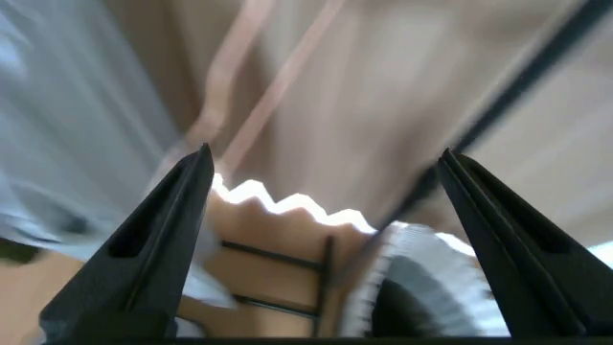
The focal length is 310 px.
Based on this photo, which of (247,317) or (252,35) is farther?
(247,317)

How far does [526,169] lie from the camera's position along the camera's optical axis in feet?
2.39

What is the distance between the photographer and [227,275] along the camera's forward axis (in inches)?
40.72

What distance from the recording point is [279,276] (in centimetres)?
105.6

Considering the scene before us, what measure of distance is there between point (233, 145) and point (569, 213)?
96.5cm

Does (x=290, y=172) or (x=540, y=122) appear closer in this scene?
(x=540, y=122)

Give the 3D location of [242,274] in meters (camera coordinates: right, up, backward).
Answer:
(-0.209, -0.333, -1.042)

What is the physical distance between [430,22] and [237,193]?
82.3 cm

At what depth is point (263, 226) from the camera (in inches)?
43.84

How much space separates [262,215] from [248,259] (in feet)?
0.53

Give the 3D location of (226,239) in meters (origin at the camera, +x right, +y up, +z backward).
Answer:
(-0.273, -0.222, -1.078)

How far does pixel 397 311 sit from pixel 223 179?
729 millimetres

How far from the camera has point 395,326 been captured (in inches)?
35.93

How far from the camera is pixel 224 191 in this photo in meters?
1.15

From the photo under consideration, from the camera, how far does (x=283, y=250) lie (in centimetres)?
109.1

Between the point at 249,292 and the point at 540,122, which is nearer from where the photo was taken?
the point at 540,122

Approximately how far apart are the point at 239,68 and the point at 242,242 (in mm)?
602

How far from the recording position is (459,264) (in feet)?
2.39

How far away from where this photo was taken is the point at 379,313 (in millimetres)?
921

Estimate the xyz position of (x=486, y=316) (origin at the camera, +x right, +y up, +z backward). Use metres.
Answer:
(0.406, -0.320, -0.701)

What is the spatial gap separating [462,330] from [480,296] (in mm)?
160
